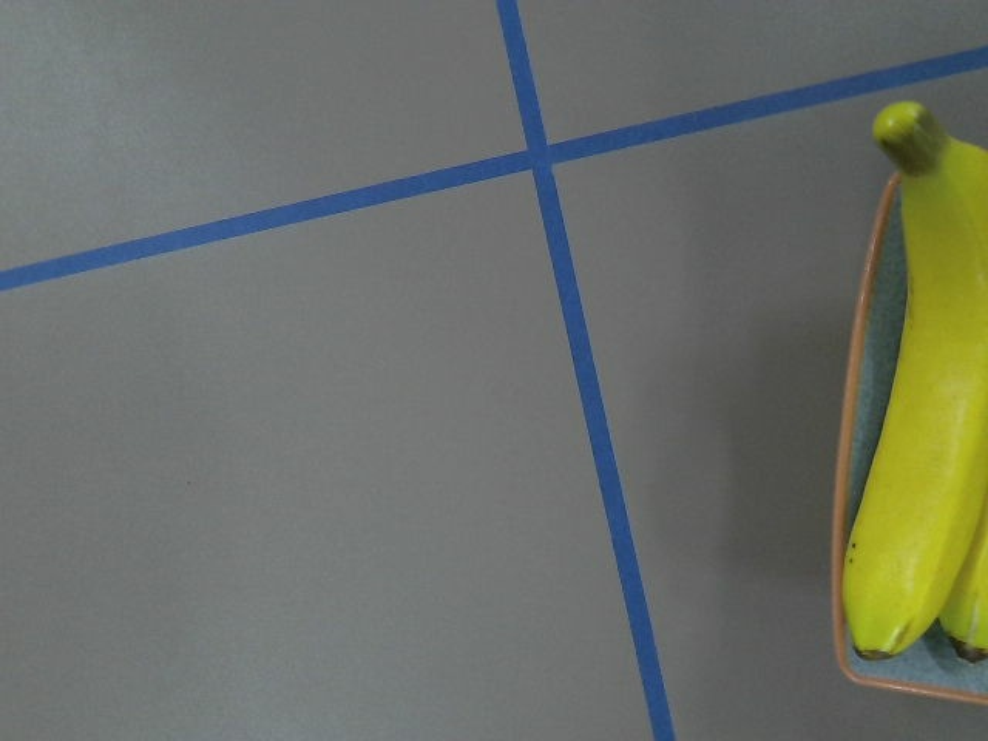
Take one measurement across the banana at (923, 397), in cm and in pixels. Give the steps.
Actual size: about 18.2 cm
Edge pixels: (907, 647), (942, 128)
Size in the image = sqrt((942 - 907)^2 + (647 - 128)^2) = 520 px
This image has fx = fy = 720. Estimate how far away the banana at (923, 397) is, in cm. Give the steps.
Depth = focal length * actual size / size in the image = 720 * 18.2 / 520 = 25.2 cm
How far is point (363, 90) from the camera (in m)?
0.364
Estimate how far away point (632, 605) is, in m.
0.352
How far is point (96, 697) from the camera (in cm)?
36.7
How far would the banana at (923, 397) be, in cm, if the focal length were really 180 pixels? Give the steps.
Depth = focal length * actual size / size in the image = 180 * 18.2 / 520 = 6.3 cm
